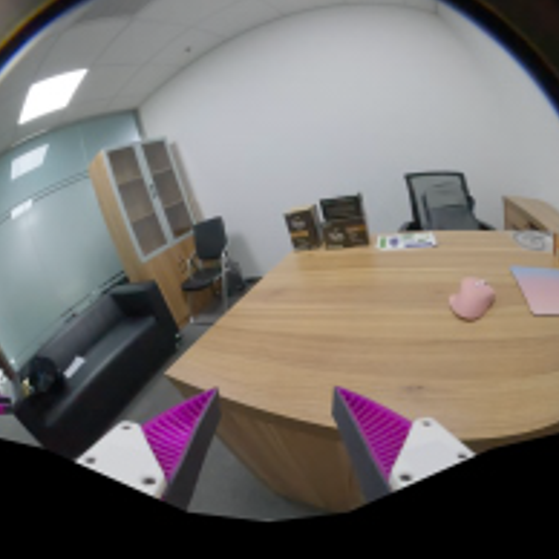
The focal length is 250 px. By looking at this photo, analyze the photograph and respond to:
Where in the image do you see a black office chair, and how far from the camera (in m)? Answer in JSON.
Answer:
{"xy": [442, 197], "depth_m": 1.142}

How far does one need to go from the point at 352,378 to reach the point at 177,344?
1.91 metres

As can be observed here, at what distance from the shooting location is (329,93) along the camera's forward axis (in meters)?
1.55

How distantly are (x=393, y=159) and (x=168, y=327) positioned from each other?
2.14 m

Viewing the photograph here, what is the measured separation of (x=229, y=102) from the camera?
1.90m

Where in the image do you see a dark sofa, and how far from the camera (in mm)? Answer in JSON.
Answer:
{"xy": [113, 361], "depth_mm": 1307}

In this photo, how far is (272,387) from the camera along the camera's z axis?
36.2 centimetres

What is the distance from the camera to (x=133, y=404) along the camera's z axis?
4.449 ft

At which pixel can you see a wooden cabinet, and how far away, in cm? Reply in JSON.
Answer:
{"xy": [145, 208], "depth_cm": 202.5}

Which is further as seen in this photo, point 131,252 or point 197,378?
point 131,252

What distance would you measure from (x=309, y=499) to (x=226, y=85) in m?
2.94

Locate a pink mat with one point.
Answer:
(554, 289)

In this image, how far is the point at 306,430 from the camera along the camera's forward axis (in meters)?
0.30

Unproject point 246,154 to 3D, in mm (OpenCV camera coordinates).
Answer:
(-292, -1159, 2108)

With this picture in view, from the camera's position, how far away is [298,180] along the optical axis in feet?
6.69

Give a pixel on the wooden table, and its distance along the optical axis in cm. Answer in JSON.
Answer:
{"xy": [350, 332], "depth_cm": 42.9}

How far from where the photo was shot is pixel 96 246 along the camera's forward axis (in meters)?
1.97

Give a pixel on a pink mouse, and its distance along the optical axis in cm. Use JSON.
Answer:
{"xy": [471, 301], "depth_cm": 34.7}

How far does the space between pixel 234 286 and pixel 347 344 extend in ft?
7.44

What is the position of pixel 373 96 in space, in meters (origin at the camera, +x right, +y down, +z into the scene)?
(0.723, -1.397, 1.419)

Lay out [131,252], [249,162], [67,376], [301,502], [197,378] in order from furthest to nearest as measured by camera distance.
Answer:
[249,162], [131,252], [67,376], [301,502], [197,378]

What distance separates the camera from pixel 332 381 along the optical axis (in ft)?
1.12

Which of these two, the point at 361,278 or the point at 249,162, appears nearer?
the point at 361,278
